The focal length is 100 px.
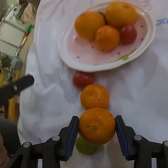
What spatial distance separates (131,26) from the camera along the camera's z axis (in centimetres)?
14.3

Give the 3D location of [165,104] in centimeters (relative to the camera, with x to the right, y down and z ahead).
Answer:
(10.3, 2.5, 10.1)

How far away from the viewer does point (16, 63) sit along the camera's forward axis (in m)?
1.531

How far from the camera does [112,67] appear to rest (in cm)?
13.7

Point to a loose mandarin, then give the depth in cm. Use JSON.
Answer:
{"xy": [94, 96], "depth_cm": 14.0}

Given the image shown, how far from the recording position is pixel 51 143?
6.8 centimetres

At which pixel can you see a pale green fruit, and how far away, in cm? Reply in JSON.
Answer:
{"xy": [85, 147], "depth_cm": 11.5}

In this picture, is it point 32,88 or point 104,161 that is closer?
point 104,161

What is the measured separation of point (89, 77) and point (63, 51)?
0.087 meters

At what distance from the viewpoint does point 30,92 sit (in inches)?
9.29

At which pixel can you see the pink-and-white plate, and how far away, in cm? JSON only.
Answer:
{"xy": [84, 63], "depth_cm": 18.0}

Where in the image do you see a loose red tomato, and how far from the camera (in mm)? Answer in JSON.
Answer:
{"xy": [82, 79], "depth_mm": 168}

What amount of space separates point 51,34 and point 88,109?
0.252 meters

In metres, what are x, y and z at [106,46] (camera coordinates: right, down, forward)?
(0.036, -0.063, 0.162)

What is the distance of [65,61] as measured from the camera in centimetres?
18.8

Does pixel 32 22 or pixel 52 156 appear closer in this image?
pixel 52 156

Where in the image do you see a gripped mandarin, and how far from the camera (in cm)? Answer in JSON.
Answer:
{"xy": [97, 125], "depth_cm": 10.0}

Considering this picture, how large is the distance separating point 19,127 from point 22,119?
0.039m

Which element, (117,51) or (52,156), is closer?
(52,156)

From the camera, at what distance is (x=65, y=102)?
0.190m

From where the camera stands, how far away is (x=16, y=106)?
3.833 feet

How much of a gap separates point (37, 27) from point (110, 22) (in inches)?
13.31
